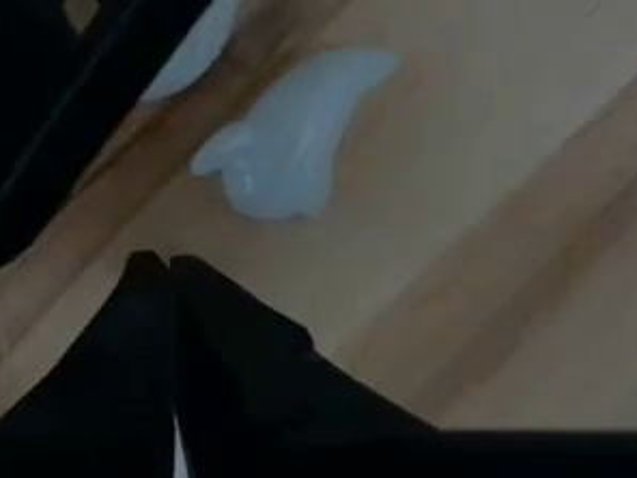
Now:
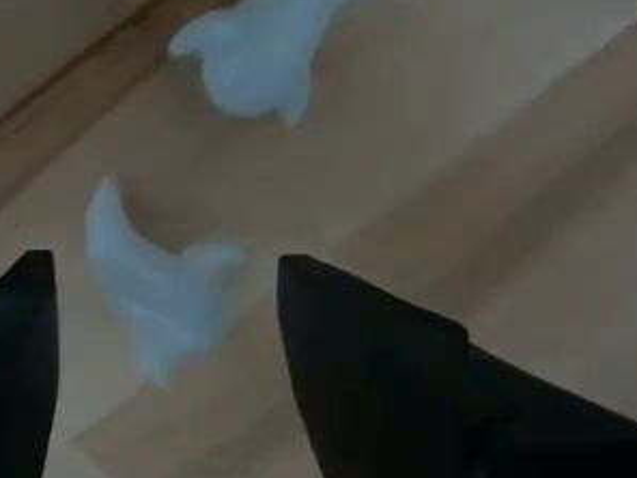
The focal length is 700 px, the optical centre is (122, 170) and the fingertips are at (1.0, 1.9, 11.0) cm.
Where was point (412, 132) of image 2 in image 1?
[434, 203]
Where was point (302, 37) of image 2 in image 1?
[320, 139]
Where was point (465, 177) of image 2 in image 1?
[490, 237]
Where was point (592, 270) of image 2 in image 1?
[619, 305]
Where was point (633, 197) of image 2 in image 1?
out of view
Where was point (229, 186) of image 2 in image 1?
[259, 279]
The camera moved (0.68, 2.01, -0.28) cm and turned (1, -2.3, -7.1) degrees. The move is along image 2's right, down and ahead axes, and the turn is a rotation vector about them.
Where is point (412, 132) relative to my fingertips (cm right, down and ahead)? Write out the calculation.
Same point in image 1: (434, 203)
Lens distortion: small
With the camera's turn undone = (434, 203) rotated by (-1, 2.3, 7.1) degrees = (461, 257)
Shift in y = 257 − 132 = 125 px
Pixels from centre = 257 − 170 = 87 px
Depth = (focal length × move down − pixels from centre × move ahead) / shift = (700 × 2.01 − 87 × (-0.28)) / 125 = (1407 − (-24.36)) / 125 = 1431.36 / 125 = 11.5 cm
Right of the camera = (x − centre x) × depth / focal length = (412 − 122) × 11.5 / 700 = 4.8 cm
Down from the camera = (y − centre y) × depth / focal length = (132 − 170) × 11.5 / 700 = -0.6 cm
From the fingertips = (right, down, depth) − fingertips = (4.8, -0.6, 11.5) − (1.0, 1.9, 11.0) = (3.8, -2.5, 0.5) cm
Between the fingers? no
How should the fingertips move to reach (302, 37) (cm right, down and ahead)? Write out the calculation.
Same point in image 1: (320, 139)
Lens distortion: small
With the camera's turn undone = (320, 139) rotated by (-1, 2.3, 7.1) degrees = (352, 178)
Shift in y = 178 − 37 = 141 px
Pixels from centre = 178 − 170 = 8 px
Depth = (focal length × move down − pixels from centre × move ahead) / shift = (700 × 2.01 − 8 × (-0.28)) / 141 = (1407 − (-2.24)) / 141 = 1409.24 / 141 = 10.0 cm
Right of the camera = (x − centre x) × depth / focal length = (302 − 122) × 10.0 / 700 = 2.6 cm
Down from the camera = (y − centre y) × depth / focal length = (37 − 170) × 10.0 / 700 = -1.9 cm
From the fingertips = (right, down, depth) − fingertips = (2.6, -1.9, 10.0) − (1.0, 1.9, 11.0) = (1.6, -3.8, -1.0) cm
Between the fingers? no
